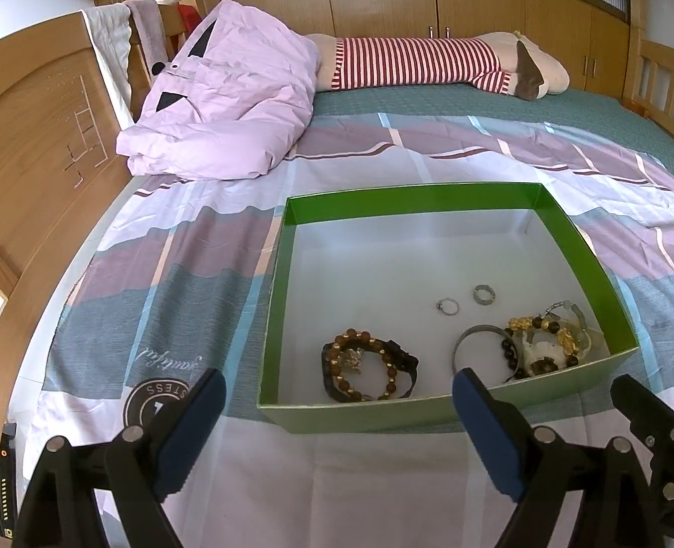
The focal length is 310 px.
<question>Is the spot at 362,146 in excess of 110 centimeters from the lens?</question>
<answer>Nope.</answer>
<question>Estimate how far from the lens the spot at 490,163 is. Give it in cm.</question>
<answer>~41.8 centimeters.</answer>
<question>As seen in the photo, which lies farther from the camera: the spot at 98,434 or the crumpled pink quilt?</question>
<answer>The crumpled pink quilt.</answer>
<question>The green box at 413,199 — depth (cm)?</question>
<answer>~29.3 centimeters.</answer>
<question>Find the depth of the red-striped plush toy at 418,63. Give it in cm.</question>
<answer>~73.9 centimeters.</answer>
